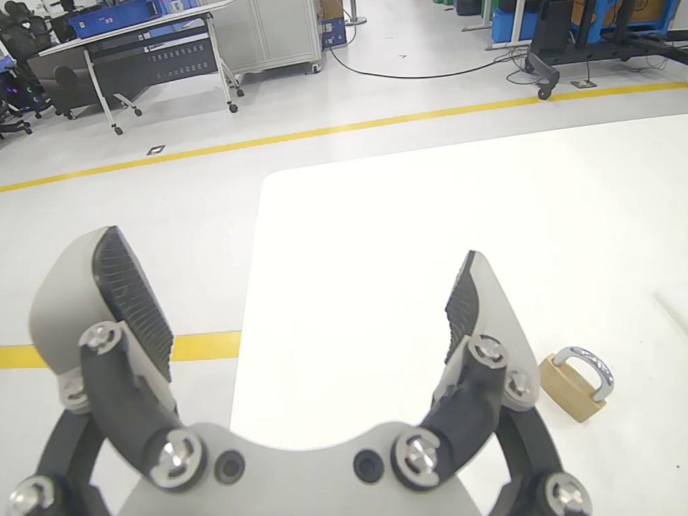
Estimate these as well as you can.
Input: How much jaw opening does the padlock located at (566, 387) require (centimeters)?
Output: Looks like 4.8 centimeters.
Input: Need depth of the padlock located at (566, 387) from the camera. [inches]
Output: Somewhere near 8.9 inches.
